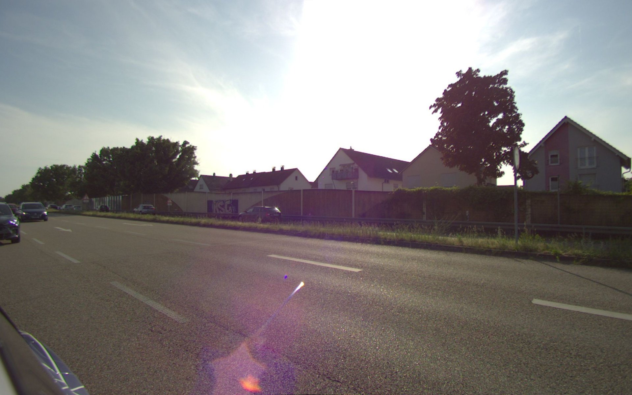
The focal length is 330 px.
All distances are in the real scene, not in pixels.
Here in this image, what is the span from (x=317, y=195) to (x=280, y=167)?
143 feet

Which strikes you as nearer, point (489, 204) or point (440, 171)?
point (489, 204)

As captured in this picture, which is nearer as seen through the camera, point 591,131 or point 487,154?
point 487,154

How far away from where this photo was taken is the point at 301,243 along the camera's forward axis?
34.9 feet

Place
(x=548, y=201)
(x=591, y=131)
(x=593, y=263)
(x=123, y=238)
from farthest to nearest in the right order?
(x=591, y=131) → (x=548, y=201) → (x=123, y=238) → (x=593, y=263)

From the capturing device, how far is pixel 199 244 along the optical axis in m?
10.7

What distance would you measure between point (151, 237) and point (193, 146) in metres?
60.3

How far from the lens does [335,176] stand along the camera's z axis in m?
53.6

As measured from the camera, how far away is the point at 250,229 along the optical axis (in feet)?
52.8

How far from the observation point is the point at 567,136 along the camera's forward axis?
3384 cm

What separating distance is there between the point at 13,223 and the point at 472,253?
57.4 ft

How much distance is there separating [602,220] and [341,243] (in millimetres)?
14187

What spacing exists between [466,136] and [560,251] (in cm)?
1690

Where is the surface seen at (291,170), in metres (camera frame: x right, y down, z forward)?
(-3.98, -5.17, 68.04)

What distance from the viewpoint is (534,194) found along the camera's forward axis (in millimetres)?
17888

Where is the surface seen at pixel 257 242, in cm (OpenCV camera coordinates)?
(-181, 151, 1104)

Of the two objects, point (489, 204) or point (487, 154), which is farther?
point (487, 154)

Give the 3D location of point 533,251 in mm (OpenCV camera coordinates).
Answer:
(5397, 1305, 7962)

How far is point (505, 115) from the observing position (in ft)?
84.1

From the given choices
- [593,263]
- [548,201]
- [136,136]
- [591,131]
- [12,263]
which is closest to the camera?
[593,263]

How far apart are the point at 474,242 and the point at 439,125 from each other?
17.9 metres

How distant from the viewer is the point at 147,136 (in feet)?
220

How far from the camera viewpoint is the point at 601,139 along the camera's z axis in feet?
104
